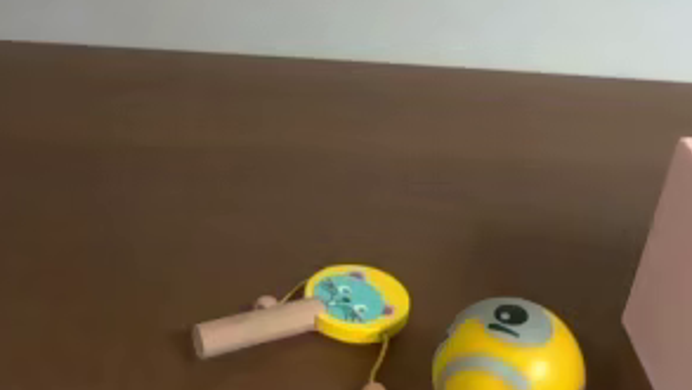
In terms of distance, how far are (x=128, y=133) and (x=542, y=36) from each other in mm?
327

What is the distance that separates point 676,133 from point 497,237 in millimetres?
209

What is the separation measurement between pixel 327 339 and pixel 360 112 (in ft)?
0.745

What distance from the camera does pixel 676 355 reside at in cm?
30.8

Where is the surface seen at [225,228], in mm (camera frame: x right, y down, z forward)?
(-64, 17, 418)

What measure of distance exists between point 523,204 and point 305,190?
0.423ft

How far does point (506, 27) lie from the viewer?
601mm

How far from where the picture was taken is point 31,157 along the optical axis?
464 mm

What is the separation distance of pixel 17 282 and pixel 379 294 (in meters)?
0.170

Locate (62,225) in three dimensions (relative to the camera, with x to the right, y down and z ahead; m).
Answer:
(-0.147, 0.016, 0.410)

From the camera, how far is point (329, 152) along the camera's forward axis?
0.490 metres

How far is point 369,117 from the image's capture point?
0.535 metres

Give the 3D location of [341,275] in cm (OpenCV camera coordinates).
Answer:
(-0.2, 3.8, 37.1)

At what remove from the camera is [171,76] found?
569mm

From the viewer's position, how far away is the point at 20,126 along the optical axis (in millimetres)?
495

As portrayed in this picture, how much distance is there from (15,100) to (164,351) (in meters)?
0.264

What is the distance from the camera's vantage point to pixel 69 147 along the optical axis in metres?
0.476

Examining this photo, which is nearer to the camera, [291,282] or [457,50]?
[291,282]

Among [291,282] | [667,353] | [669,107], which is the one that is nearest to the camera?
[667,353]

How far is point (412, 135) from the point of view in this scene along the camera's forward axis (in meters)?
0.515

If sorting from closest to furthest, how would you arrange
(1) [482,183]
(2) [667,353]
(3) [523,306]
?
1. (3) [523,306]
2. (2) [667,353]
3. (1) [482,183]

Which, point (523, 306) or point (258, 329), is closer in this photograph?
point (523, 306)

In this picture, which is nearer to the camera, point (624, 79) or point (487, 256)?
point (487, 256)
